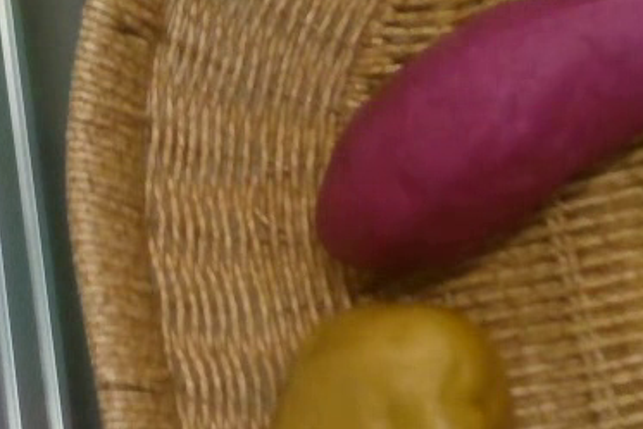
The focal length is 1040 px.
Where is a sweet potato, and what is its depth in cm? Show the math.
Pixel: (524, 114)
Edge pixels: (464, 22), (575, 178)
Apparent span = sqrt((575 - 464)**2 + (178 - 22)**2) = 191 px
Real span ~ 4.6 cm
Depth = focal length * real span / apparent span = 1040 * 4.6 / 191 = 25.0 cm
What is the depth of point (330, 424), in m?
0.250
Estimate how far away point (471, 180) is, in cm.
24.8
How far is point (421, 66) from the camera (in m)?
0.253
